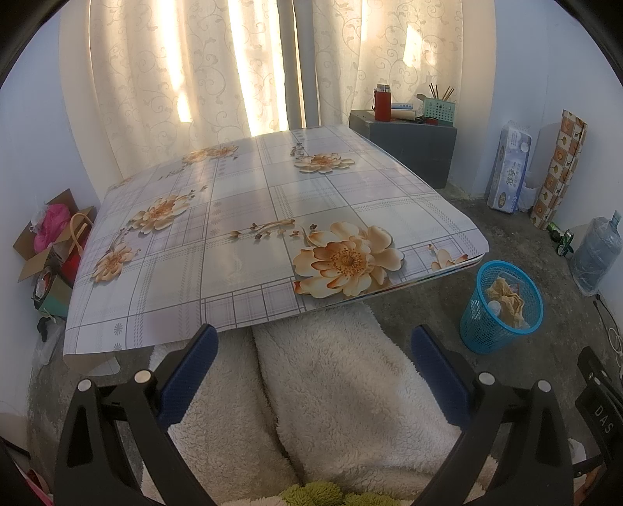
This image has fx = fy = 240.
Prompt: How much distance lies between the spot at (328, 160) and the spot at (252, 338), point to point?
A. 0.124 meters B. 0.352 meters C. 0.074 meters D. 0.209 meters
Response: B

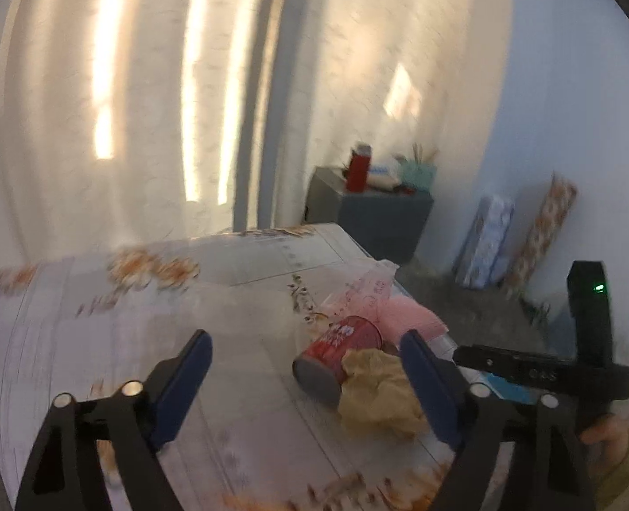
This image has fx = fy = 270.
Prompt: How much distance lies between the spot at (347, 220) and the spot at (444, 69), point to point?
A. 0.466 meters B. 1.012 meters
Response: B

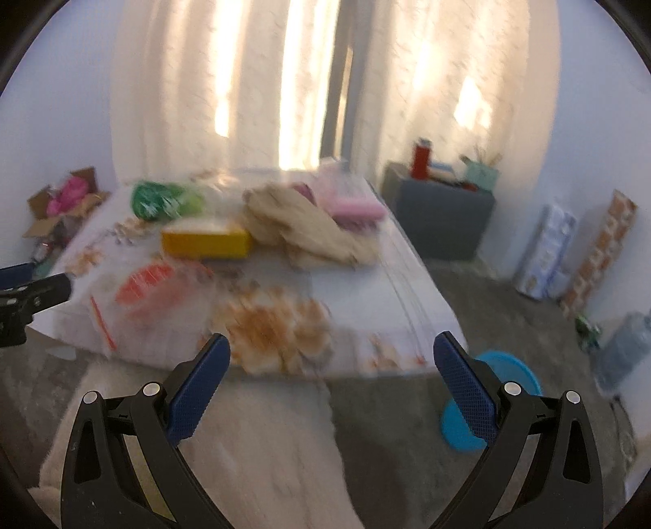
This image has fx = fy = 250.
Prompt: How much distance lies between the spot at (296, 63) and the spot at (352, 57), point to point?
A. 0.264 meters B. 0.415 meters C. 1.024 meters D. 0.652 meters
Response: A

